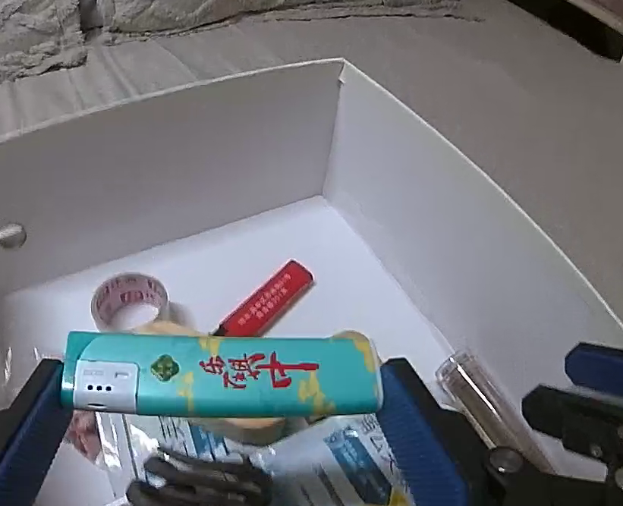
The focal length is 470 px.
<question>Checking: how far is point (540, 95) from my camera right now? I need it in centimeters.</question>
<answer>58.4 centimeters</answer>
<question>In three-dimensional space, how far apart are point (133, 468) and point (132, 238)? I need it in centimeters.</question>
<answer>15.0 centimeters</answer>
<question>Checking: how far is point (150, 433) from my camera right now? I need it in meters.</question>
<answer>0.207 meters</answer>
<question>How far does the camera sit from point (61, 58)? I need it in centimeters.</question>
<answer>49.8 centimeters</answer>
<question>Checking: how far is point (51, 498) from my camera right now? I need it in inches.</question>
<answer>7.2 inches</answer>
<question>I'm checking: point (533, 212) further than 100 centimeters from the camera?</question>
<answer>no</answer>
